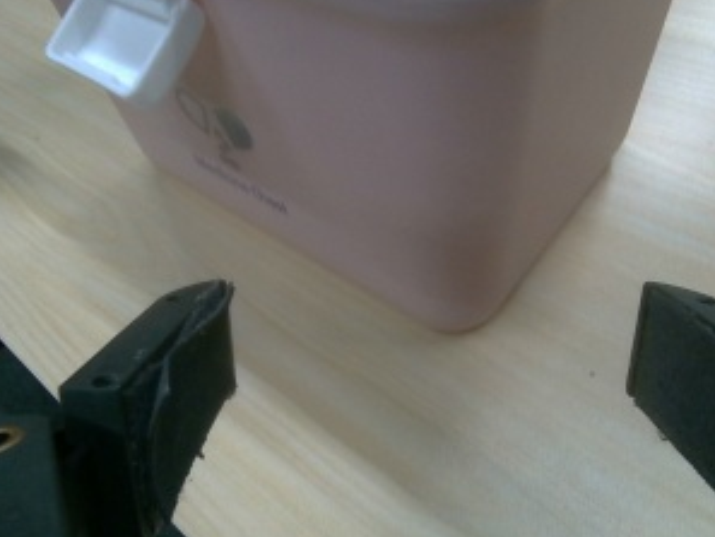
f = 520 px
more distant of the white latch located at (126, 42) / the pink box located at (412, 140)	white latch
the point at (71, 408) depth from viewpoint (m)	0.06
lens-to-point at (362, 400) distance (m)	0.19
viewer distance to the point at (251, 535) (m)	0.17
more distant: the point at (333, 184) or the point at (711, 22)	point at (711, 22)
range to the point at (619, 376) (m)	0.18
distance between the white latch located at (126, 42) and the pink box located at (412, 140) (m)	0.09
